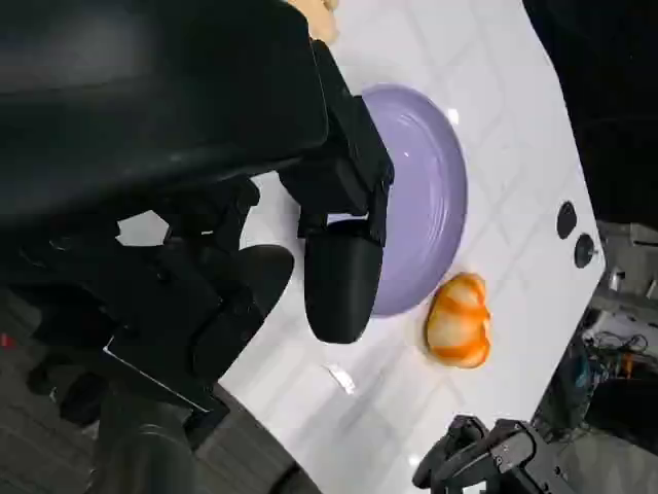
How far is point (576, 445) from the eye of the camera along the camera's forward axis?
2.363 metres

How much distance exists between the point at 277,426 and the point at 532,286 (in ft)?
1.360

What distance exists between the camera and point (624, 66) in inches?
27.83

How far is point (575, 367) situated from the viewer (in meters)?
1.163

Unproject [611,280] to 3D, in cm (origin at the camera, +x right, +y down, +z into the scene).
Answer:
(137.8, 15.9, 199.6)

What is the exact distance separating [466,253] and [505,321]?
0.140 metres

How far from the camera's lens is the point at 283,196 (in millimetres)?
309

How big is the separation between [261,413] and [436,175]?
27.2 centimetres

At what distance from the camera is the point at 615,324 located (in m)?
2.065

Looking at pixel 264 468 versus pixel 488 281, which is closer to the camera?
pixel 488 281

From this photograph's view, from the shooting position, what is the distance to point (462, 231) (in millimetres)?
410

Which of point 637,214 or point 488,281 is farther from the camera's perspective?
point 637,214

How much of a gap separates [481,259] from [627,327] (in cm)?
207.1

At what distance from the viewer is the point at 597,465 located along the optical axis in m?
2.573

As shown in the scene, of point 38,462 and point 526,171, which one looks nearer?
point 526,171

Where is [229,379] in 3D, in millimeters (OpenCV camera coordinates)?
(-78, 98, 303)

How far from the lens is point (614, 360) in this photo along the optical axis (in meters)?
1.989

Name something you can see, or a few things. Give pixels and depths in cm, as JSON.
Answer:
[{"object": "plate", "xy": [432, 207], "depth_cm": 40.8}]
